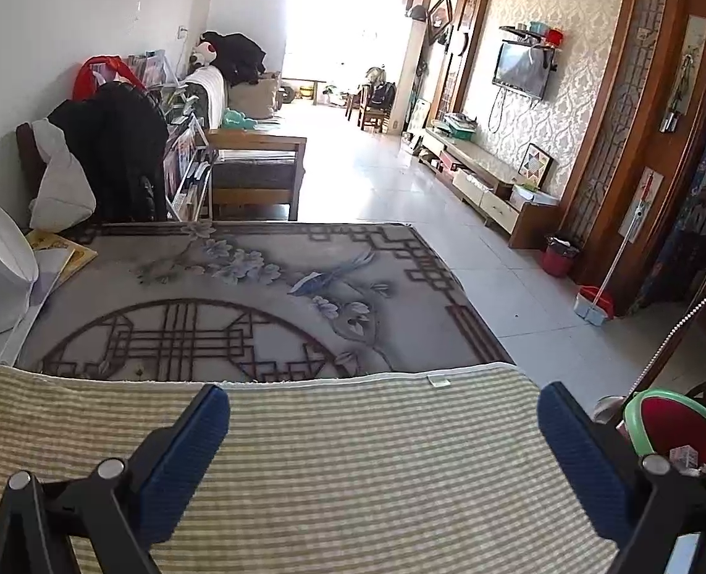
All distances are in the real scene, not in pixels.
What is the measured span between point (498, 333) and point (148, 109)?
5.601 ft

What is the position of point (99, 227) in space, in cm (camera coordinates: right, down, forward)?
(-50.6, -11.3, 62.6)

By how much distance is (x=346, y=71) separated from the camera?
4569mm

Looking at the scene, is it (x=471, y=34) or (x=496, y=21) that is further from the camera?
(x=471, y=34)

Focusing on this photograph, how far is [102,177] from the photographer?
2.201ft

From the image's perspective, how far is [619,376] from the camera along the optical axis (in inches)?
62.87

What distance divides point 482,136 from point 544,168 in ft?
3.328

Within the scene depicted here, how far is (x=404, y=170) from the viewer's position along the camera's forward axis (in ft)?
11.971

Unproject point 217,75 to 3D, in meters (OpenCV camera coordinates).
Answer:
(-1.038, -1.551, 2.394)

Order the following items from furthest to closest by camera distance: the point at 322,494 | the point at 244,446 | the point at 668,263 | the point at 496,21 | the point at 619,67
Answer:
the point at 496,21
the point at 668,263
the point at 619,67
the point at 244,446
the point at 322,494

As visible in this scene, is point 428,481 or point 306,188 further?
point 306,188

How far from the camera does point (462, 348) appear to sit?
522 millimetres

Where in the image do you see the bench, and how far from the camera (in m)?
(256, 172), 1.975 m

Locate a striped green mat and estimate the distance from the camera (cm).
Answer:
(326, 485), 33.0 cm

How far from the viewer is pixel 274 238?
27.18 inches

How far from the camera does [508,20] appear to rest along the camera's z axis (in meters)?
2.797

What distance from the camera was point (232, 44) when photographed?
2.745 meters

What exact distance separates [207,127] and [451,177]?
226.1cm

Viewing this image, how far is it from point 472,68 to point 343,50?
1865 millimetres
